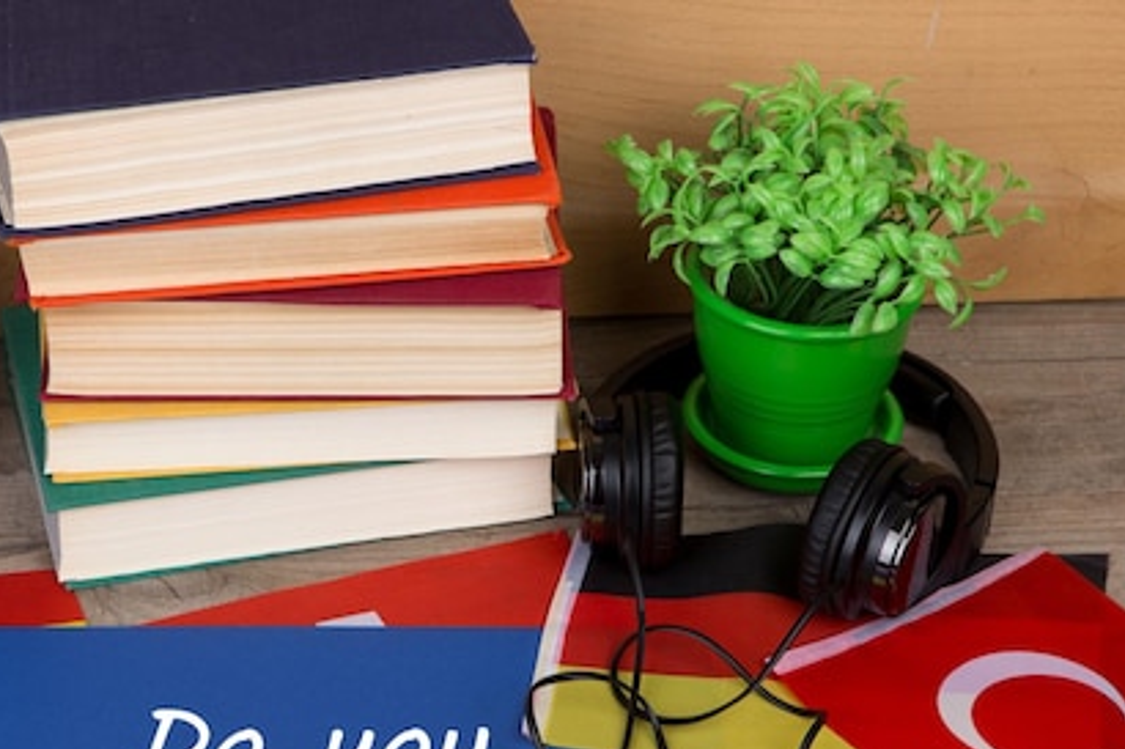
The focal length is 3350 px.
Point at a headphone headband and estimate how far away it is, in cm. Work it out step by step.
Location: (906, 390)
Endpoints: (635, 358), (1000, 454)
Size in pixels = √((1000 − 635)² + (454 − 358)²) = 377 px
Real size ≈ 15.8 cm
Depth = focal length × real size ÷ size in pixels = 3350 × 15.8 ÷ 377 = 140.4 cm
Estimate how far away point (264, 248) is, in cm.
126.5
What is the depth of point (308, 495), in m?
1.33
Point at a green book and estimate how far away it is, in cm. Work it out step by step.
Location: (248, 497)
Endpoints: (39, 481), (544, 514)
Size in pixels = √((544 − 39)² + (514 − 481)²) = 506 px
Real size ≈ 20.2 cm
Depth = focal length × real size ÷ size in pixels = 3350 × 20.2 ÷ 506 = 133.7 cm
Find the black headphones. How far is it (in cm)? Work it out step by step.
Location: (851, 511)
Endpoints: (555, 456), (989, 517)
Size in pixels = √((989 − 555)² + (517 − 456)²) = 438 px
Real size ≈ 16.9 cm
Depth = focal length × real size ÷ size in pixels = 3350 × 16.9 ÷ 438 = 129.3 cm
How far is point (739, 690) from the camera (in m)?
1.28
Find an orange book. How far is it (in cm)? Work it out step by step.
Location: (311, 242)
Endpoints: (26, 275), (558, 209)
Size in pixels = √((558 − 26)² + (275 − 209)²) = 536 px
Real size ≈ 20.3 cm
Depth = focal length × real size ÷ size in pixels = 3350 × 20.3 ÷ 536 = 126.9 cm
